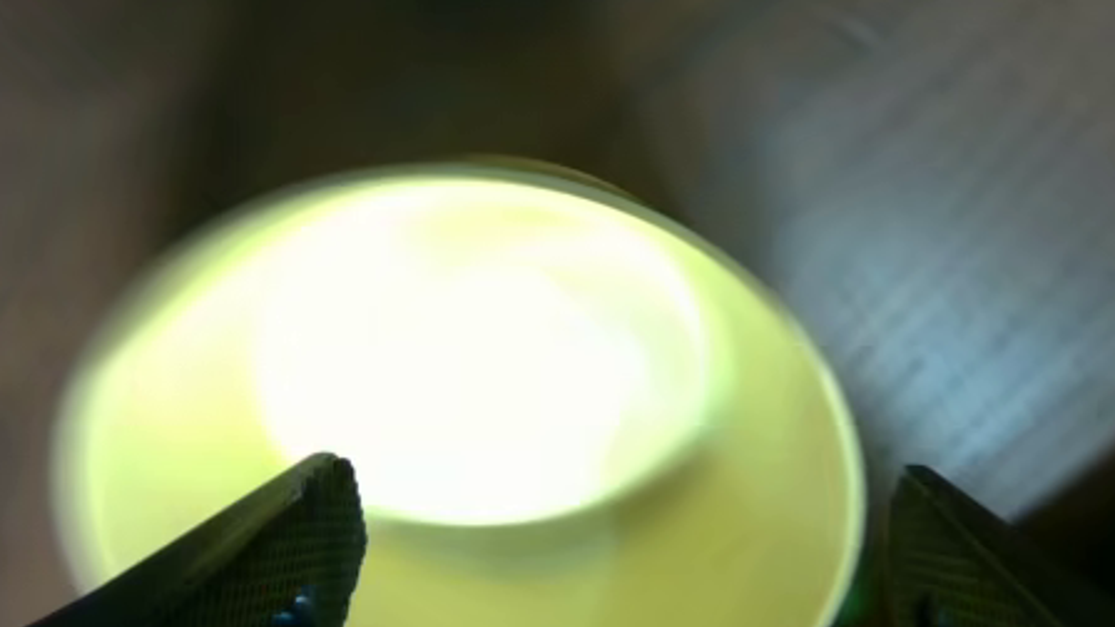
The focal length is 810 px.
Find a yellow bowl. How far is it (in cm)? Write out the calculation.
Position in the image: (660, 568)
Endpoints: (60, 424), (849, 424)
Apparent size = 849 - 60 = 789 px
Actual size: about 16.4 cm
Depth = focal length * actual size / apparent size = 810 * 16.4 / 789 = 16.8 cm
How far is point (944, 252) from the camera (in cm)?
15.9
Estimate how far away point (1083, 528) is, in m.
0.184
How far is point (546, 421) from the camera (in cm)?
16.9
